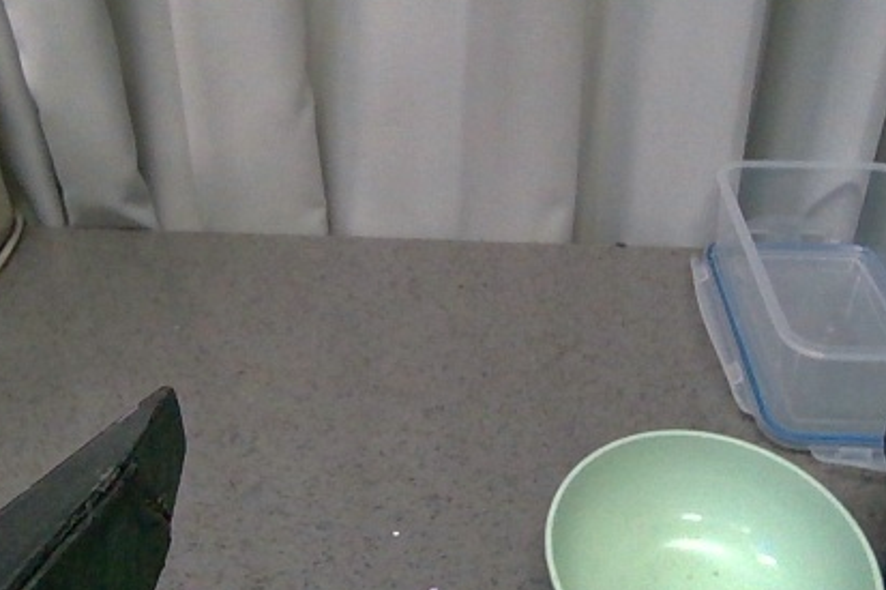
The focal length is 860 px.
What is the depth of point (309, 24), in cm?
60.2
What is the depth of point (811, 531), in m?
0.389
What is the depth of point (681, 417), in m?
0.500
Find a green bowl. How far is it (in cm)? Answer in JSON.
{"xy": [717, 582], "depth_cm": 40.0}
